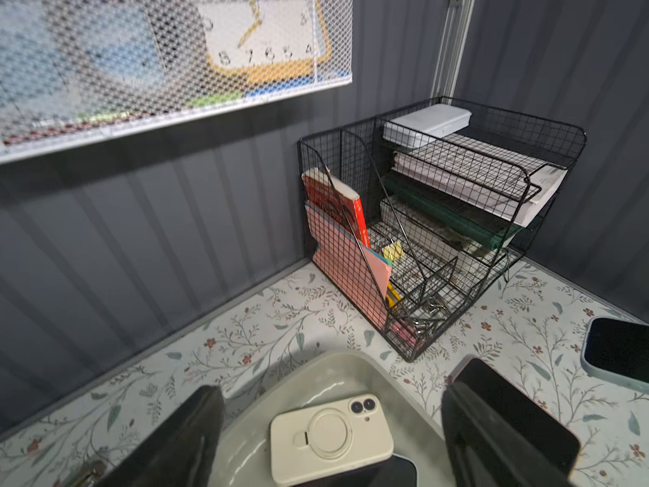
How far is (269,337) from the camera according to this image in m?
0.48

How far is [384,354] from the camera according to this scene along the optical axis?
0.45 meters

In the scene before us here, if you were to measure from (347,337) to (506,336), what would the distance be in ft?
0.89

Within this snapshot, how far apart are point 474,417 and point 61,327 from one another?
0.53 m

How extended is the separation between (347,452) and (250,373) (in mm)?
183

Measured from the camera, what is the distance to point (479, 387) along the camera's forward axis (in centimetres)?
40.0

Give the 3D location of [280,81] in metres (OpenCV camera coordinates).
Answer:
(-0.047, -0.161, 0.291)

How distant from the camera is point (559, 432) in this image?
0.35 meters

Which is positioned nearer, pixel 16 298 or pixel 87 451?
pixel 16 298

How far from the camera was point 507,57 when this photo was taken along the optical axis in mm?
535

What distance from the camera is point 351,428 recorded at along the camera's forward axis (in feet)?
1.15

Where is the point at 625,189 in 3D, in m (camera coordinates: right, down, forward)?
(0.526, -0.088, 0.470)

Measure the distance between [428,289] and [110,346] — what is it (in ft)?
1.86

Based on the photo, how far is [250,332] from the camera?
1.597ft

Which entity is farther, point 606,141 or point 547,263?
point 547,263

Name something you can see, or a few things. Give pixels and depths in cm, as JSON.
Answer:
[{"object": "cream phone", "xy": [331, 438], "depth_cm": 34.3}]

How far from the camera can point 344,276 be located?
506 mm

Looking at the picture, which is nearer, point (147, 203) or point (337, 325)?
point (147, 203)
